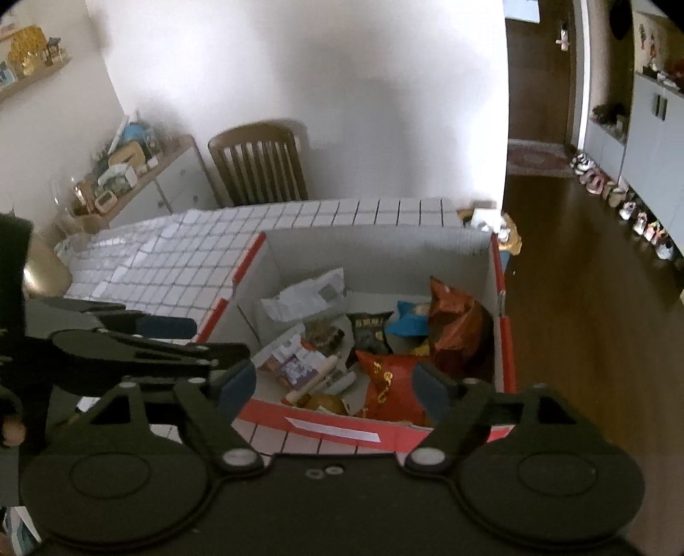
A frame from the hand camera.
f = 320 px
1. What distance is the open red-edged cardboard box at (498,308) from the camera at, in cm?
25.2
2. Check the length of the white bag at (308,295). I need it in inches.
4.0
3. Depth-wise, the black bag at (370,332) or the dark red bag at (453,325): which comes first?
dark red bag
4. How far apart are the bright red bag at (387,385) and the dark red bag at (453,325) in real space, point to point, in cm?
7.6
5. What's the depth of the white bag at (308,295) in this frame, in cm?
40.0
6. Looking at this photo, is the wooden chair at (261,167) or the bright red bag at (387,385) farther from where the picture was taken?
wooden chair
